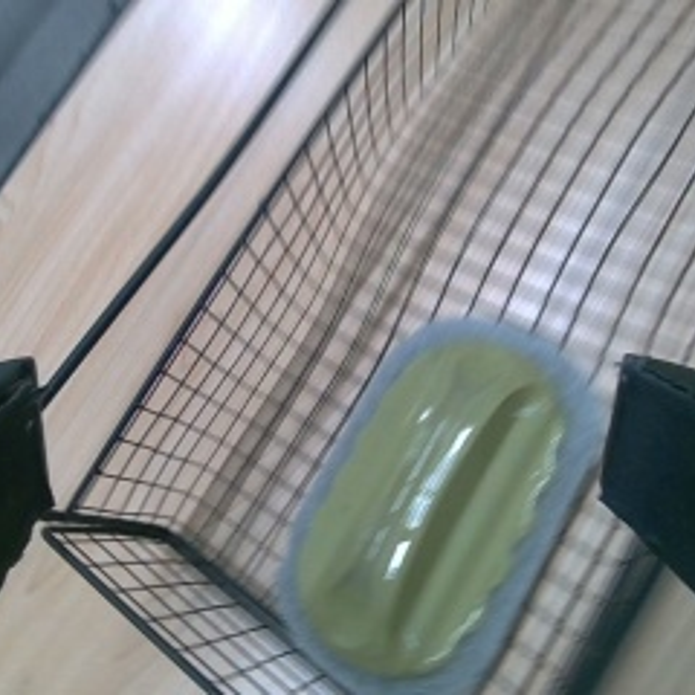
**Question:** If the robot kept only the left half of the image, would the part of the basket @ (577, 169) still be visible?
**Answer:** no

**Question:** Is it true that the part of the basket @ (577, 169) is anywhere but the left half of the image?
**Answer:** yes

